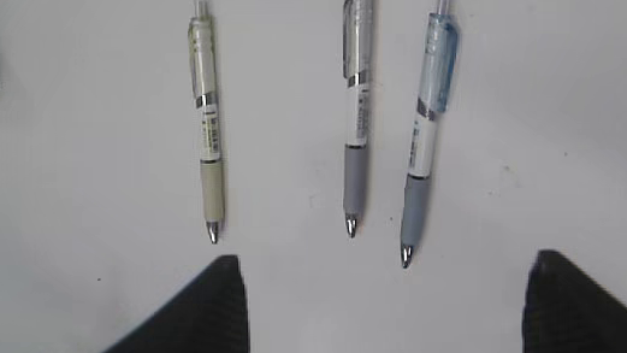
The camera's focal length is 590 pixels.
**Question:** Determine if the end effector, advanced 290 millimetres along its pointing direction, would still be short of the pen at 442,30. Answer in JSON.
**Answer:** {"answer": false}

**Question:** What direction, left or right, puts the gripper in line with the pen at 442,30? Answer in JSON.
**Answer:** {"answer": "right"}

